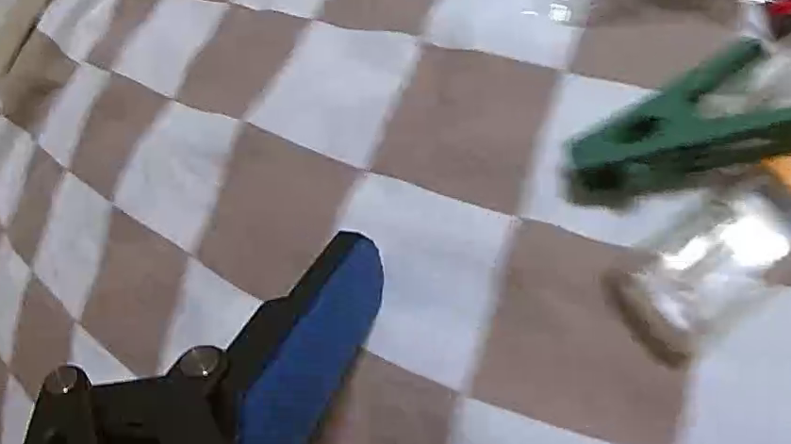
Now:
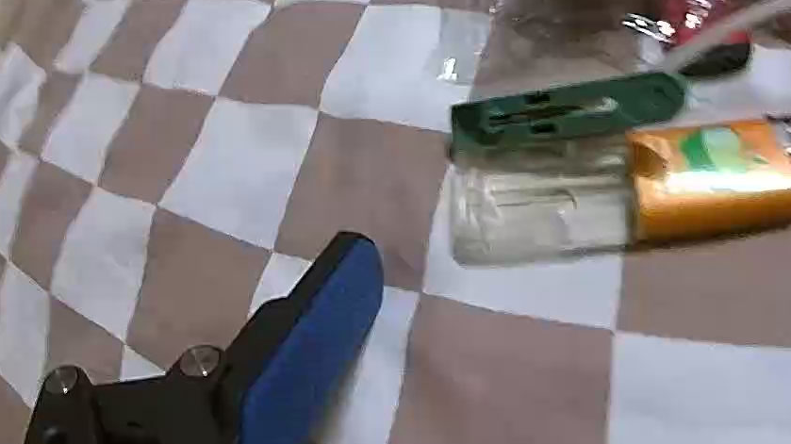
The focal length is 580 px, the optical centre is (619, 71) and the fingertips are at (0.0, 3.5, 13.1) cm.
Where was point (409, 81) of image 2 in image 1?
[515, 19]
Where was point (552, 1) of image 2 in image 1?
out of view
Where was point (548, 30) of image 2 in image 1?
out of view
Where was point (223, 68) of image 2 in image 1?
out of view
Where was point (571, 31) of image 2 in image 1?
out of view
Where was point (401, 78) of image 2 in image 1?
[506, 15]
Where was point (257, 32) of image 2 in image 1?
out of view
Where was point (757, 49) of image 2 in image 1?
out of view
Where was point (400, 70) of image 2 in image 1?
[505, 7]
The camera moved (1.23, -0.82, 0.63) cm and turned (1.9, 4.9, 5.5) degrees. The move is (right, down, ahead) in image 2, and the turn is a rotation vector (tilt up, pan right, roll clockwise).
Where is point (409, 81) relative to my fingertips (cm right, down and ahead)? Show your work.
Same point in image 1: (515, 19)
Lens distortion: too large to triangulate
Depth by eye ≈ 13.9 cm
Right of the camera ≈ -5.3 cm
Down from the camera ≈ 0.2 cm
From the fingertips = (right, down, depth) − fingertips = (-5.3, 0.2, 13.9) − (0.0, 3.5, 13.1) = (-5.3, -3.3, 0.8) cm
If I closed now, would that point be between the fingertips? no
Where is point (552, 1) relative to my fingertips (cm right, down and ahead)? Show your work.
Same point in image 1: out of view, so can't triangulate
Depth by eye ≈ 14.7 cm
Right of the camera = (x − centre x) × depth / focal length = (552 − 619) × 14.7 / 580 = -1.7 cm
Down from the camera = (y − centre y) × depth / focal length = (1 − 71) × 14.7 / 580 = -1.8 cm
From the fingertips = (right, down, depth) − fingertips = (-1.7, -1.8, 14.7) − (0.0, 3.5, 13.1) = (-1.7, -5.3, 1.6) cm
If I closed now, would that point be between the fingertips? no
